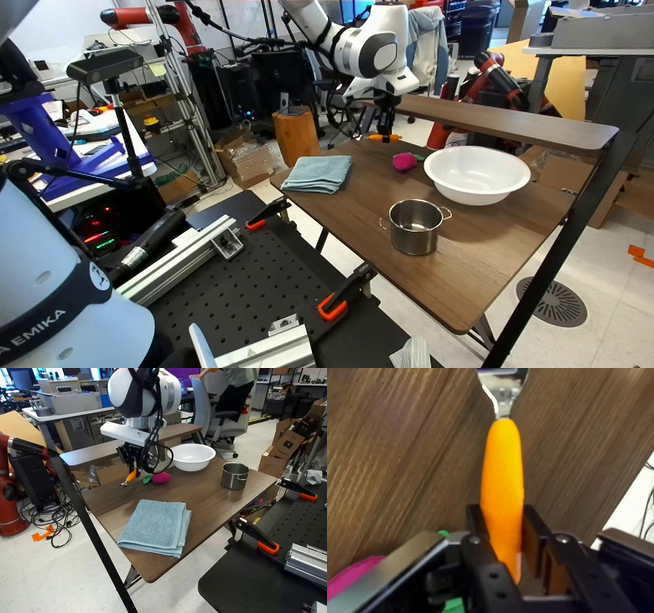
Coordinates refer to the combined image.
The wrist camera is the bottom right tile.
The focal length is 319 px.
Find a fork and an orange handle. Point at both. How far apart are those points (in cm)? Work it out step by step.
Fork: at (502, 456), depth ≈ 16.3 cm
Orange handle: at (503, 478), depth ≈ 16.1 cm
Gap in the image plane ≈ 1.1 cm
Depth gap = 16.3 - 16.1 = 0.2 cm
Total distance = sqrt(gap in the image plane^2 + depth gap^2) = sqrt(1.1^2 + 0.2^2) = 1.1 cm
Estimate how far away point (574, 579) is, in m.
0.096
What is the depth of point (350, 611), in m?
0.088
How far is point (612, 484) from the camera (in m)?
0.255
